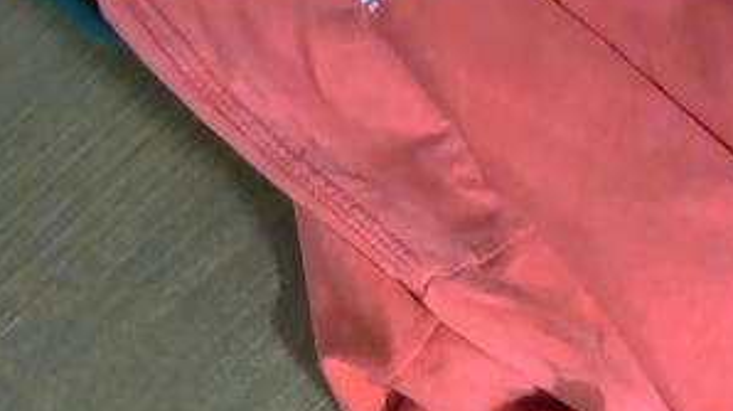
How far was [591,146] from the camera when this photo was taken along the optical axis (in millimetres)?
258

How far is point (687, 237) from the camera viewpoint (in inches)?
10.21

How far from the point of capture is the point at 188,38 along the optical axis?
244 millimetres

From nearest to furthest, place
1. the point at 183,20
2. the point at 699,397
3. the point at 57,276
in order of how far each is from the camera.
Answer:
the point at 183,20
the point at 699,397
the point at 57,276

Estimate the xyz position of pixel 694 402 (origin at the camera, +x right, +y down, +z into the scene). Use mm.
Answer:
(104, 63, 264)

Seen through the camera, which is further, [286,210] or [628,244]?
[286,210]

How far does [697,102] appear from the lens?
258 millimetres

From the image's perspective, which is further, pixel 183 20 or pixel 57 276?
pixel 57 276

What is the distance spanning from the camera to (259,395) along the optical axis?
0.956 ft

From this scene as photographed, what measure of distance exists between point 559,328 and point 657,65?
87 mm

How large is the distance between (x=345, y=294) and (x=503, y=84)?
0.269 ft

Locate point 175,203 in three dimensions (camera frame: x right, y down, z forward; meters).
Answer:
(-0.072, -0.001, 0.294)

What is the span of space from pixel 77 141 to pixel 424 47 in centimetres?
13.5

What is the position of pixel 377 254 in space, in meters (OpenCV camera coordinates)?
(0.003, 0.015, 0.246)

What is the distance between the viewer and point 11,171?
0.292 metres

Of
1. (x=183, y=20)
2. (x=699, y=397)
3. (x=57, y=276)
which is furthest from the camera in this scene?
(x=57, y=276)

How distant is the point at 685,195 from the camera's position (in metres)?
0.259

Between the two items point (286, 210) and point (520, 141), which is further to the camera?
point (286, 210)

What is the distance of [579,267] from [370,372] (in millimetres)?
74

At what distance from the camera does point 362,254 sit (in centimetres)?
24.9

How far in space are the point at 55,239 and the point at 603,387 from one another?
0.652ft

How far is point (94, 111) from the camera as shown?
295 millimetres

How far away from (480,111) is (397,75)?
1.13 inches
